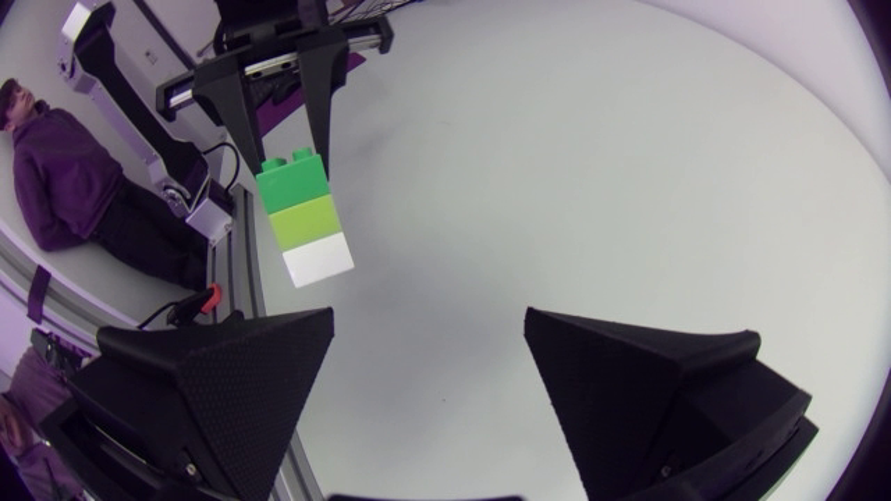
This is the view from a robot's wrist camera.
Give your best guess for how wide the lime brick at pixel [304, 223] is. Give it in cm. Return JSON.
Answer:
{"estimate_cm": 1.7}
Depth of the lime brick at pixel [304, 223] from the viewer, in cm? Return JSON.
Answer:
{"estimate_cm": 13.5}
